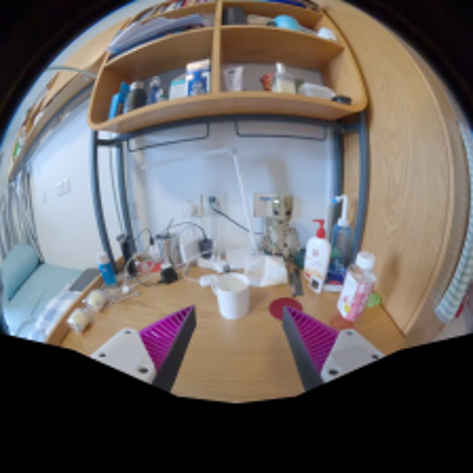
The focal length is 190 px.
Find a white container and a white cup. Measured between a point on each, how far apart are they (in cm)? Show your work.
White container: at (269, 269), depth ≈ 52.3 cm
White cup: at (231, 294), depth ≈ 37.5 cm
Difference in the image plane ≈ 10.8 cm
Depth difference = 52.3 - 37.5 = 14.8 cm
Total distance = √(difference in the image plane² + depth difference²) = √(10.8² + 14.8²) = 18.3 cm
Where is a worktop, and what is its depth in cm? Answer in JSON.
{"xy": [212, 360], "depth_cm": 30.0}
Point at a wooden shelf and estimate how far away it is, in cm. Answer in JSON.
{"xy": [222, 110], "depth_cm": 42.4}
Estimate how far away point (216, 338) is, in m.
0.354
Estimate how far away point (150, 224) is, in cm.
71.0
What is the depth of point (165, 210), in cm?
68.7
